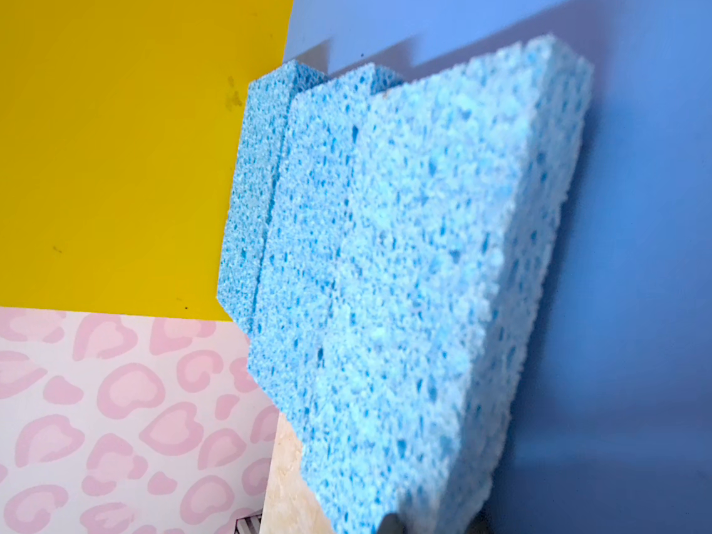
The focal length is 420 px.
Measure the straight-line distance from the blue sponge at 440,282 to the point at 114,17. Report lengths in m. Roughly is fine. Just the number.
0.23

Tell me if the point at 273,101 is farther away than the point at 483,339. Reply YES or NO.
YES

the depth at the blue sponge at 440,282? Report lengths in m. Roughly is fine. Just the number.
0.08

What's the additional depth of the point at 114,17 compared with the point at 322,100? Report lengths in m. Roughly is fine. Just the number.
0.07

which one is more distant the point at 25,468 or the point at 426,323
point at 25,468

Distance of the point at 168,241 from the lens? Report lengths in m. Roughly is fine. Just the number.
0.26

